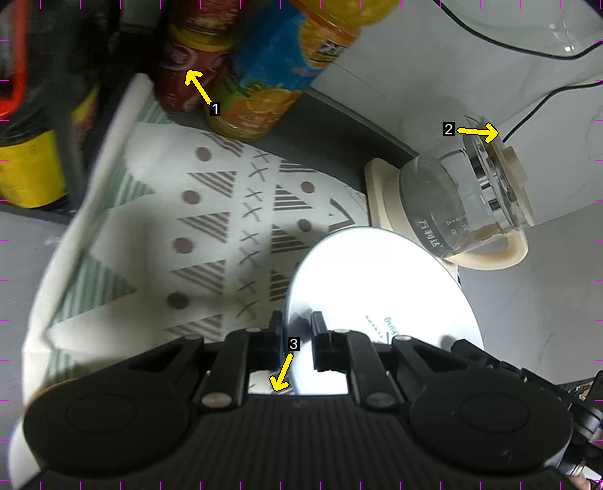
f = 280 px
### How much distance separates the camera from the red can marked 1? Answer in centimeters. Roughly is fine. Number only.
20

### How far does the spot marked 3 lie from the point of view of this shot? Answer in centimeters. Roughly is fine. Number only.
23

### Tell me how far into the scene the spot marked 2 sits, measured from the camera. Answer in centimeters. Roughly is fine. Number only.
26

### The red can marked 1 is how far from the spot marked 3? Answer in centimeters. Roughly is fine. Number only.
30

